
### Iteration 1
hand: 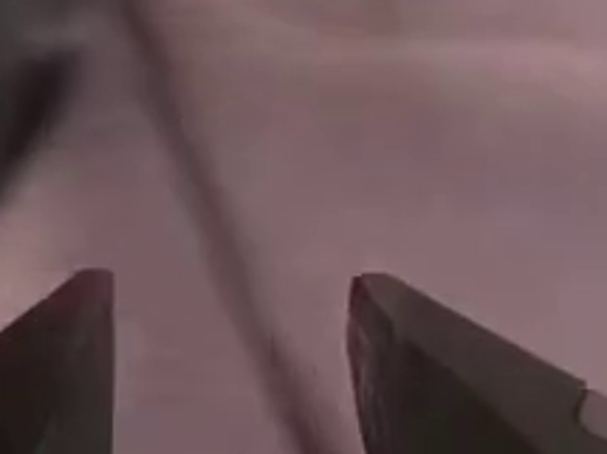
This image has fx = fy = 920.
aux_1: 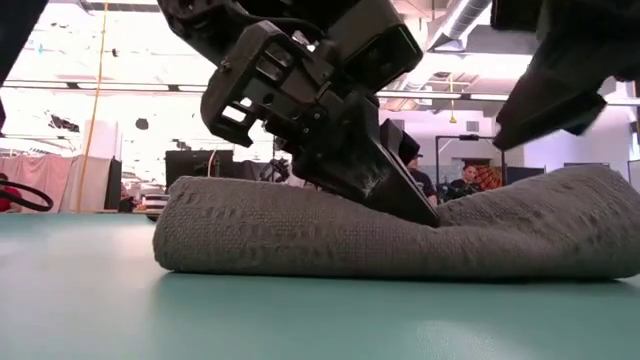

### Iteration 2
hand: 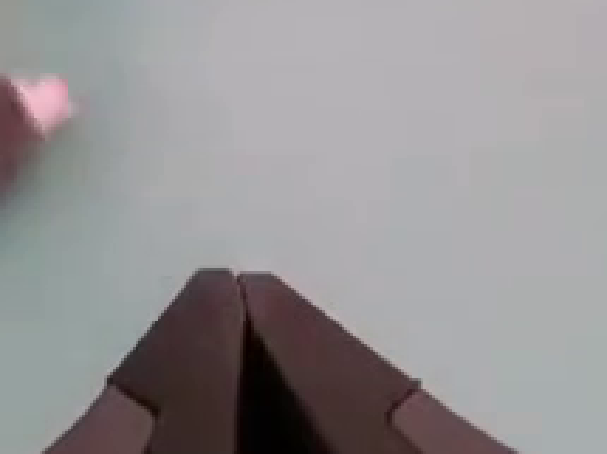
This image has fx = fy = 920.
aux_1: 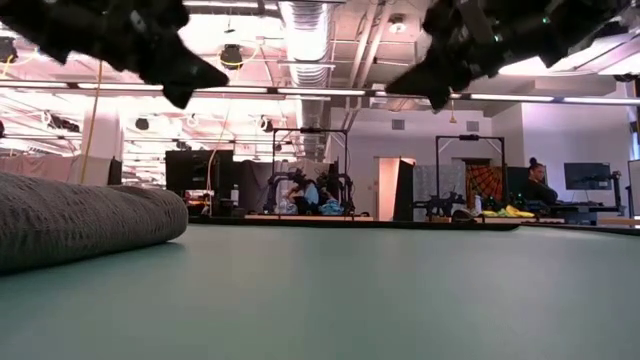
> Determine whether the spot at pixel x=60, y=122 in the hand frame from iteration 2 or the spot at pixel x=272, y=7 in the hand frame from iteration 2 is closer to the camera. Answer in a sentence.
Depth-wise, of the spot at pixel x=60, y=122 in the hand frame from iteration 2 and the spot at pixel x=272, y=7 in the hand frame from iteration 2, the nearer is the spot at pixel x=60, y=122 in the hand frame from iteration 2.
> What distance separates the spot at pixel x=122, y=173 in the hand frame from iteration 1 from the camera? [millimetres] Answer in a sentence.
The depth at the spot at pixel x=122, y=173 in the hand frame from iteration 1 is 224 millimeters.
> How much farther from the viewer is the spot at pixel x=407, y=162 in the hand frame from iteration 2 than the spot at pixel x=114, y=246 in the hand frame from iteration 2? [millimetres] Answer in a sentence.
Depth-wise, the spot at pixel x=407, y=162 in the hand frame from iteration 2 exceeds the spot at pixel x=114, y=246 in the hand frame from iteration 2 by 65 millimeters.
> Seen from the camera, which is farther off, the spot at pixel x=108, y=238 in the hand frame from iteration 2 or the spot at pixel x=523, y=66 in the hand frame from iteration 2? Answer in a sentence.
Of the spot at pixel x=108, y=238 in the hand frame from iteration 2 and the spot at pixel x=523, y=66 in the hand frame from iteration 2, the camera is farther from the spot at pixel x=523, y=66 in the hand frame from iteration 2.
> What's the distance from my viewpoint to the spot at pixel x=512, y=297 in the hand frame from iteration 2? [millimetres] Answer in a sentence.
The spot at pixel x=512, y=297 in the hand frame from iteration 2 appears at a camera distance of 417 millimeters.
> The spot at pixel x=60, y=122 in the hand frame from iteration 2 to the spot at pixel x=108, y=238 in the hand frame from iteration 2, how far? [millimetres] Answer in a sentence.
Measured in 3D, the distance from the spot at pixel x=60, y=122 in the hand frame from iteration 2 to the spot at pixel x=108, y=238 in the hand frame from iteration 2 is 97 millimeters.
